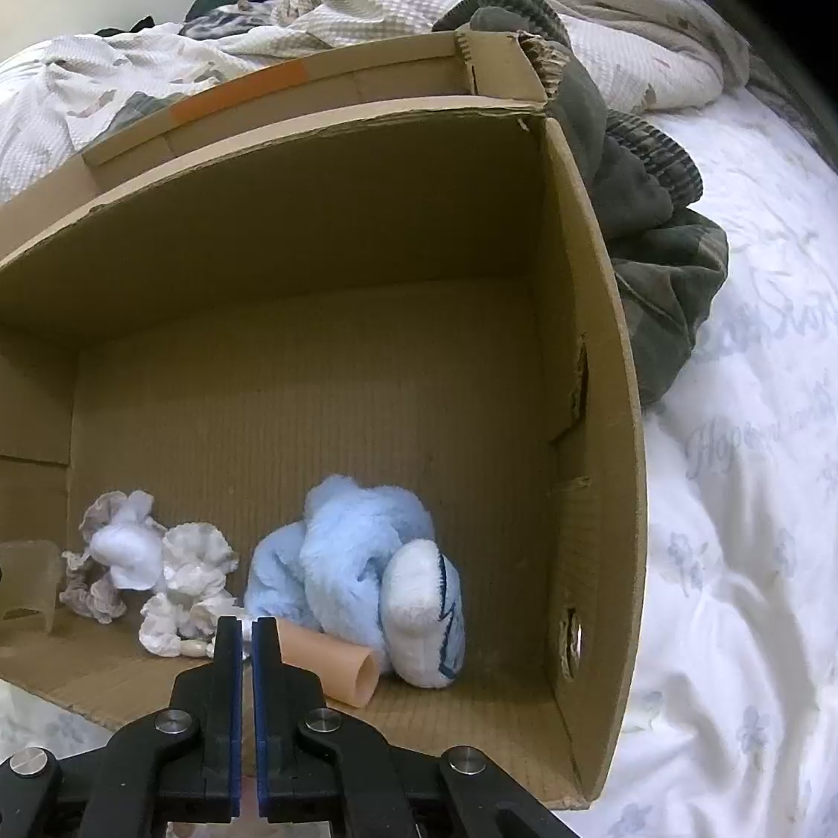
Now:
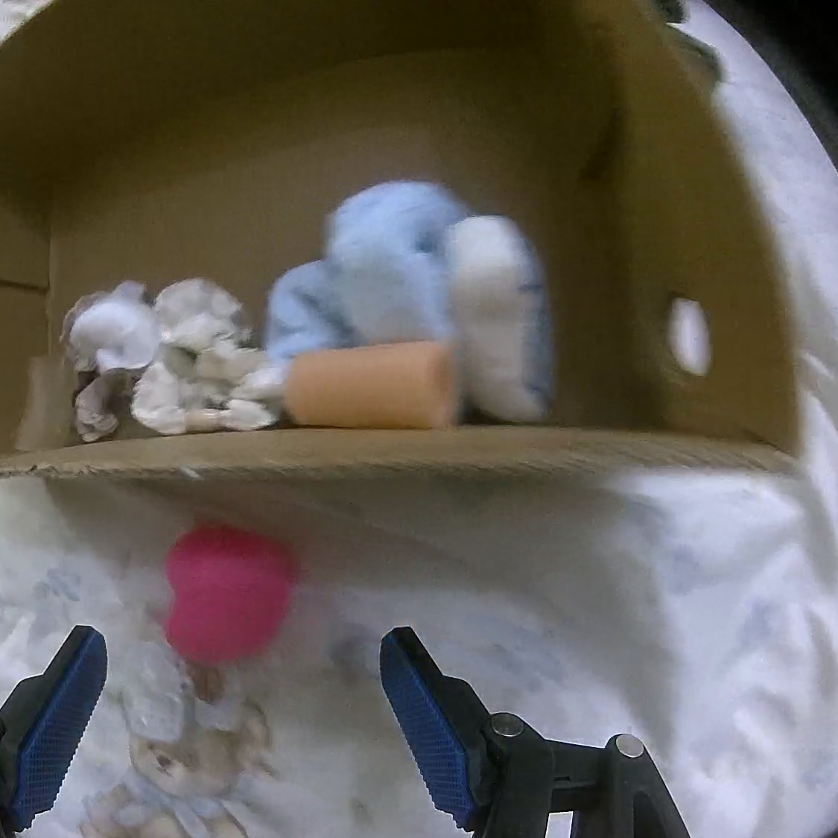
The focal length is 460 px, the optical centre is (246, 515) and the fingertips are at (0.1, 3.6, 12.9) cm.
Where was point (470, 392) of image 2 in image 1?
[393, 668]
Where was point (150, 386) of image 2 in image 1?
[153, 617]
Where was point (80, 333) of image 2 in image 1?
[98, 551]
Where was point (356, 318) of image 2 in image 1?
[313, 609]
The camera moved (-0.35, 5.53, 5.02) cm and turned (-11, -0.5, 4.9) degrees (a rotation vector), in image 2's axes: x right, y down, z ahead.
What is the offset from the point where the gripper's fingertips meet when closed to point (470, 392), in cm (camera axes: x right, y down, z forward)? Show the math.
In image 1: (393, 668)
Lens distortion: too large to triangulate
Depth by eye ≈ 11.4 cm
Right of the camera ≈ 6.2 cm
Down from the camera ≈ -3.5 cm
From the fingertips = (right, down, depth) − fingertips = (6.2, -3.5, 11.4) − (0.1, 3.6, 12.9) = (6.1, -7.1, -1.5) cm
Would the fingertips close on that exact spot? no
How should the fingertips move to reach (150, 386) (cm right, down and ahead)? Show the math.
In image 1: (153, 617)
Lens distortion: small
Corrected for the turn = (153, 617) rotated by (11, 0.5, -4.9) degrees = (165, 534)
Disparity in y = 534 − 386 = 148 px
Pixels from centre = 534 − 515 = 19 px
Depth = (focal length × move down − pixels from centre × move ahead) / disparity = (460 × 5.53 − 19 × 5.02) / 148 = (2543.8 − 95.38) / 148 = 2448.42 / 148 = 16.5 cm
Right of the camera ≈ -3.6 cm
Down from the camera ≈ -4.8 cm
From the fingertips = (right, down, depth) − fingertips = (-3.6, -4.8, 16.5) − (0.1, 3.6, 12.9) = (-3.7, -8.4, 3.6) cm
Would the fingertips close on that exact spot? no
